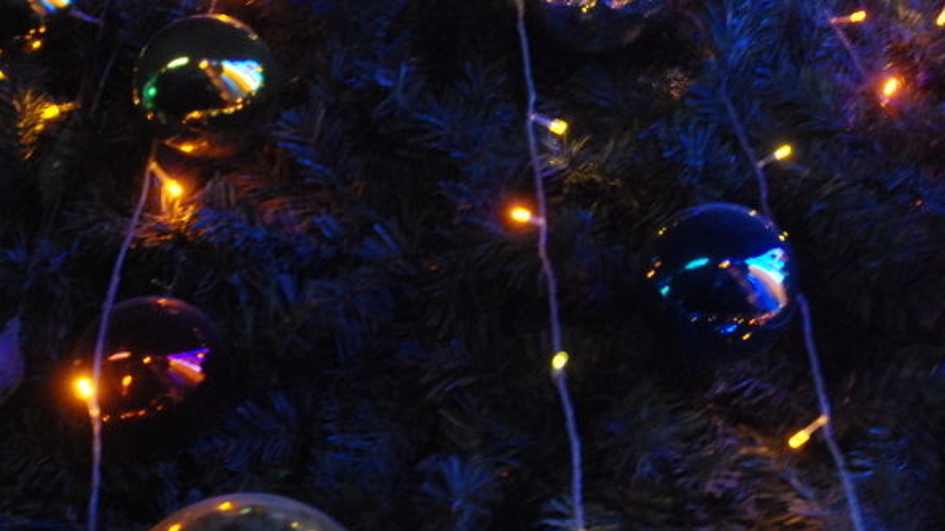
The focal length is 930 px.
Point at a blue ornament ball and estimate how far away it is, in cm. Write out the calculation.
Pixel: (722, 281)
Edges: (682, 212), (760, 351)
Size in the image = √((760 - 682)² + (351 - 212)²) = 159 px
True size ≈ 13.2 cm
Distance = focal length × true size / size in the image = 930 × 13.2 / 159 = 77.2 cm
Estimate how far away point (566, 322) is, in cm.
87.6
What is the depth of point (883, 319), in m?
0.857
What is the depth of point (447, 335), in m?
0.863
